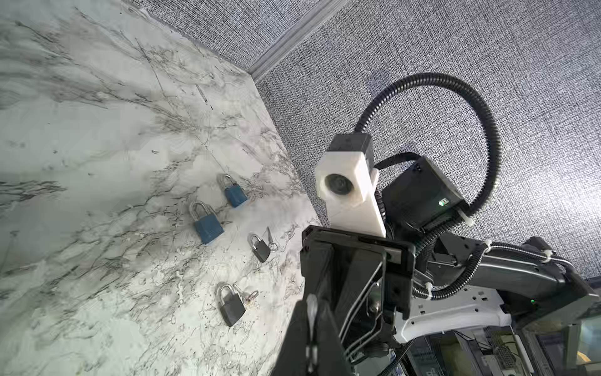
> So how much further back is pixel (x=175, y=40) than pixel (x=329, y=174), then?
Roughly 12.3 inches.
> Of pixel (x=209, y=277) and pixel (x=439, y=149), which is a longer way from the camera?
Pixel (x=439, y=149).
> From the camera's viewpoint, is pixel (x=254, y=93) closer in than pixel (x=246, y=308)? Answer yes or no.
No.
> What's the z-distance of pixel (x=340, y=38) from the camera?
Roughly 26.7 inches.
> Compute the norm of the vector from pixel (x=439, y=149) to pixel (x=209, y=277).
Roughly 26.5 inches.
